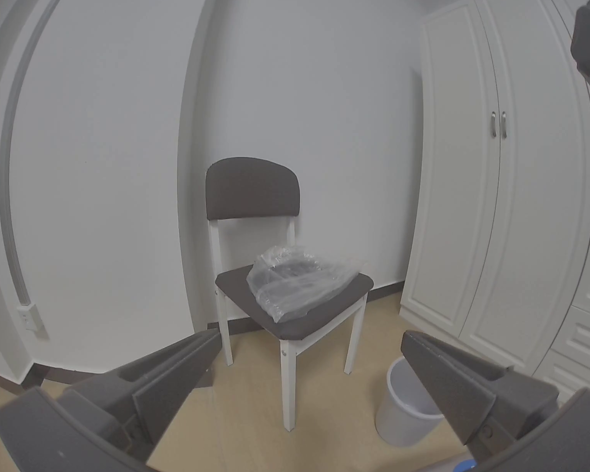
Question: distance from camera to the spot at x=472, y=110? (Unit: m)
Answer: 0.572 metres

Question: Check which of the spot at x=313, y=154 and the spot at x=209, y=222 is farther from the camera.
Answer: The spot at x=313, y=154

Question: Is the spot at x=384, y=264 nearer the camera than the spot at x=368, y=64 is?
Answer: No

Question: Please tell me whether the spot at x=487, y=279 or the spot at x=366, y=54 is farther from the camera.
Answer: The spot at x=366, y=54

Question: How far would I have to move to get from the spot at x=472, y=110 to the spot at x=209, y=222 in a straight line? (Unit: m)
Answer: 1.146 metres

